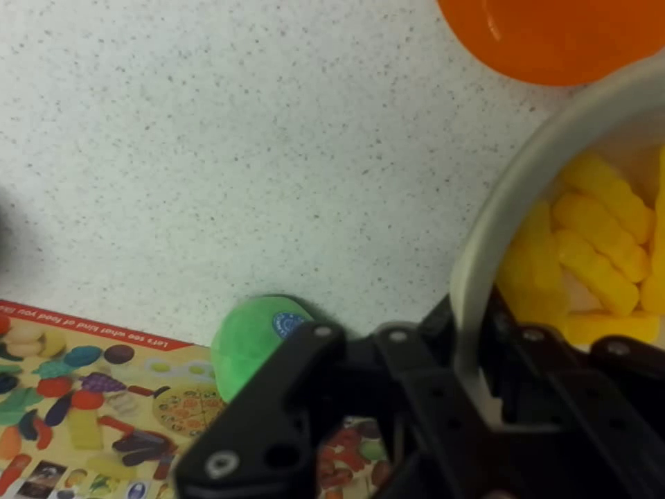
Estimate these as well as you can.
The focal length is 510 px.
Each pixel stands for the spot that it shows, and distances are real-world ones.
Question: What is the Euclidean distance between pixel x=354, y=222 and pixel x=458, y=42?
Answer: Around 10.2 centimetres

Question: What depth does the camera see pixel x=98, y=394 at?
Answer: Around 29.0 centimetres

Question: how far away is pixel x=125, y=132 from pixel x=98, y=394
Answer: Around 14.4 centimetres

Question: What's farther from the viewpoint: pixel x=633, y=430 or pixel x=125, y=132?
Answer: Pixel x=125, y=132

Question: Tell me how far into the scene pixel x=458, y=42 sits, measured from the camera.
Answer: Around 21.3 centimetres

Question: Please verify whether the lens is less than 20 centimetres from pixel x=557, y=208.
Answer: Yes

